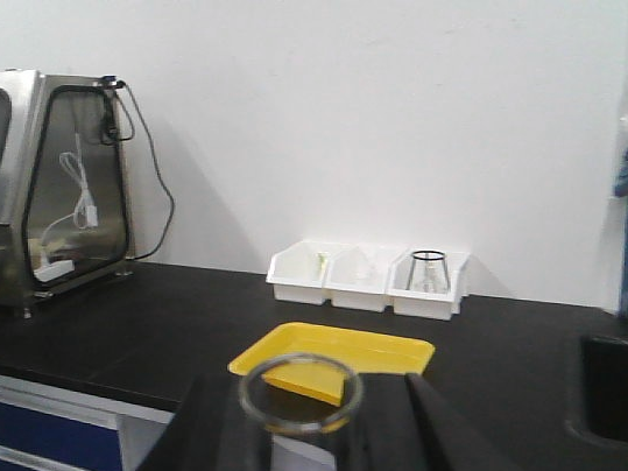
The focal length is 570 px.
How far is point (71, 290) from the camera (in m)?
1.599
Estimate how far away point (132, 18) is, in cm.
167.7
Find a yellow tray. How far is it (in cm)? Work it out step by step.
Position in the image: (364, 350)
Edges: (247, 349), (433, 348)
Size in pixels = √((433 - 247)² + (349 - 348)²) = 186 px
Actual size ≈ 35.6 cm
Distance = focal length × actual size / size in pixels = 570 × 35.6 / 186 = 109.1 cm
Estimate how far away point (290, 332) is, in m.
1.223
